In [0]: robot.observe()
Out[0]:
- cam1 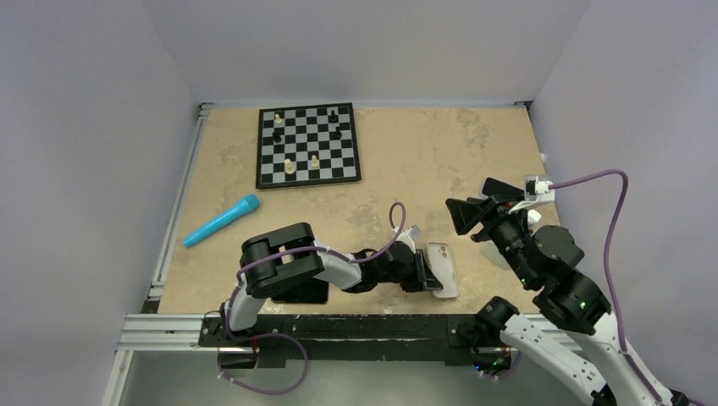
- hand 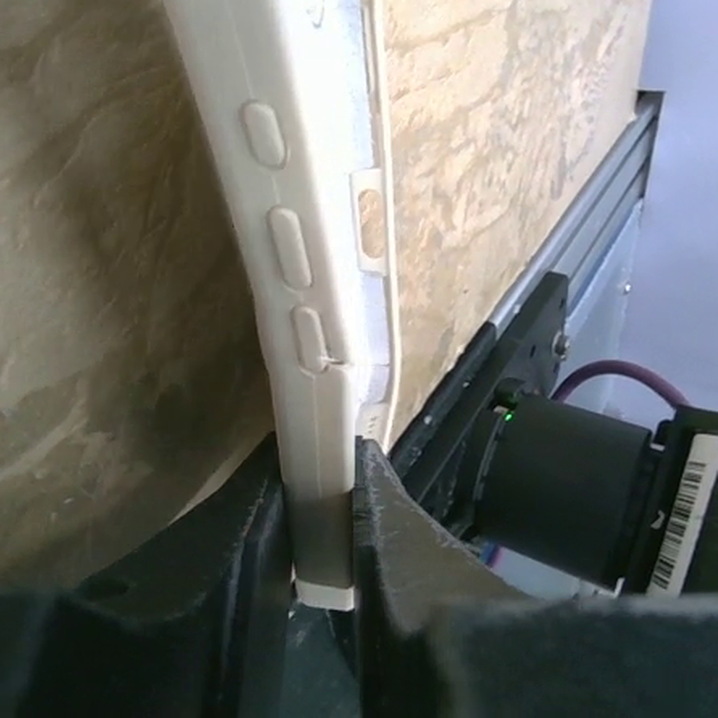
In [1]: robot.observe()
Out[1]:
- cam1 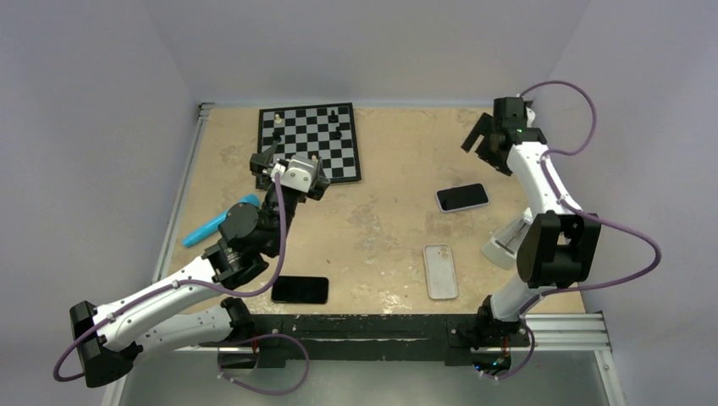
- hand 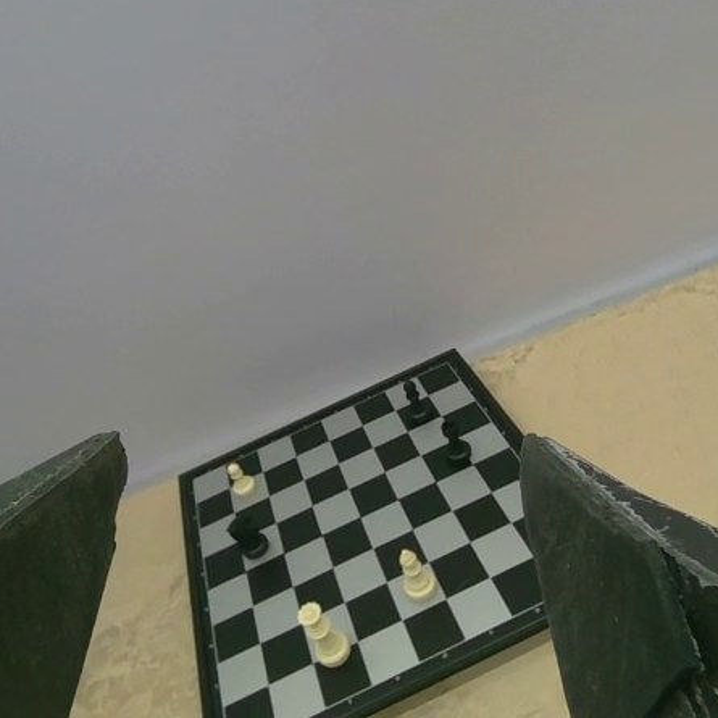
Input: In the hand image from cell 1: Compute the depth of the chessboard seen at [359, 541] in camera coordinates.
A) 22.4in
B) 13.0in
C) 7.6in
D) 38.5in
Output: A) 22.4in
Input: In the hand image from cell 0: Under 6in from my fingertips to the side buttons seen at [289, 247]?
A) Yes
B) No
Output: A) Yes
